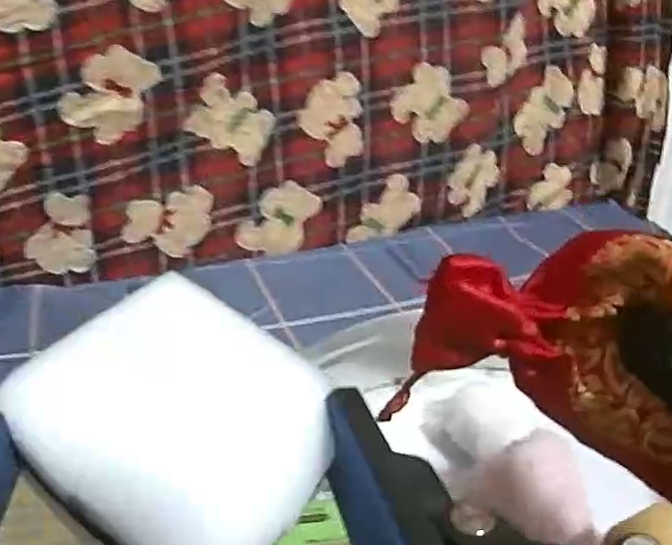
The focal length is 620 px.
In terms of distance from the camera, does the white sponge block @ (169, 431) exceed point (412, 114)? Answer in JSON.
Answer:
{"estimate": false}
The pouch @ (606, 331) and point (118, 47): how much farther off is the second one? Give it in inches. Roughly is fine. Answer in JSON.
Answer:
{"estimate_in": 9}
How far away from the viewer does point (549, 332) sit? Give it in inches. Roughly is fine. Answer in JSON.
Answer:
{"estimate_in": 7}
